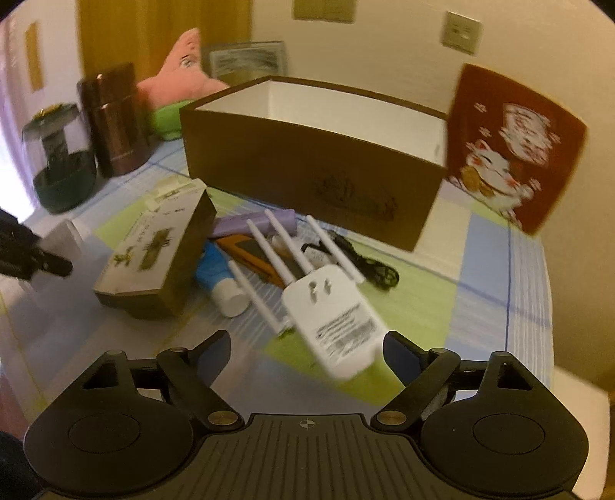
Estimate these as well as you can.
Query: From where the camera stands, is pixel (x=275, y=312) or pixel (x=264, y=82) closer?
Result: Pixel (x=275, y=312)
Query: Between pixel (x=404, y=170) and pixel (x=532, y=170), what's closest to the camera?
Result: Pixel (x=404, y=170)
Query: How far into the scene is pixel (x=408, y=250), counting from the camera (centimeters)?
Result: 33.0 cm
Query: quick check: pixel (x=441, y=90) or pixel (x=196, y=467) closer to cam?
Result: Pixel (x=196, y=467)
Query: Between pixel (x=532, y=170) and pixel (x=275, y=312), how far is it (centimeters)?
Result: 43.0 cm
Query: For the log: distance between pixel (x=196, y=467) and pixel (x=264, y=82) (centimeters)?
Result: 58.3 cm
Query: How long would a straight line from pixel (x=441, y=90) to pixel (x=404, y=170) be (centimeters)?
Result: 46.9 cm
